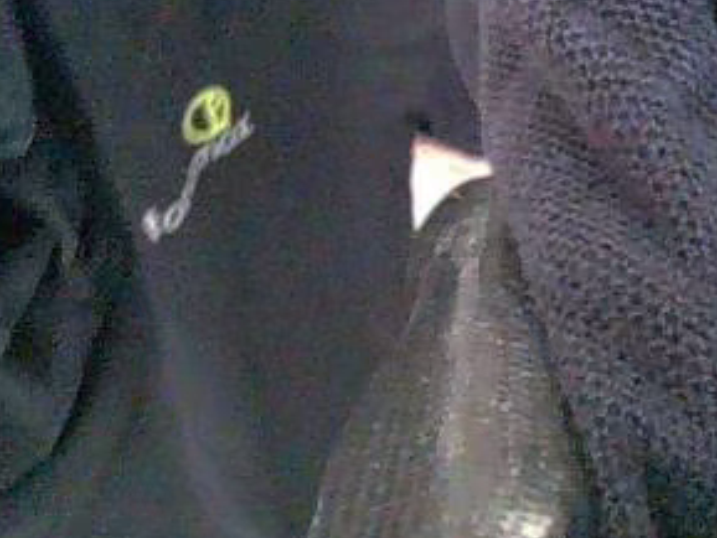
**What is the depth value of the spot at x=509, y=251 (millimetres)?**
Depth: 67 mm.

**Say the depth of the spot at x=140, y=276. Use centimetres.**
Maybe 32.8 cm.

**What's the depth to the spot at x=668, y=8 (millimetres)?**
Looks like 58 mm.

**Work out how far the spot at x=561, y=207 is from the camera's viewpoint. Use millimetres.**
Its depth is about 61 mm.

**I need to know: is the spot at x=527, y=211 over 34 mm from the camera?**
yes

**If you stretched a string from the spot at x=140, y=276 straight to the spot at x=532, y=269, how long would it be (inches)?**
About 10.9 in apart.

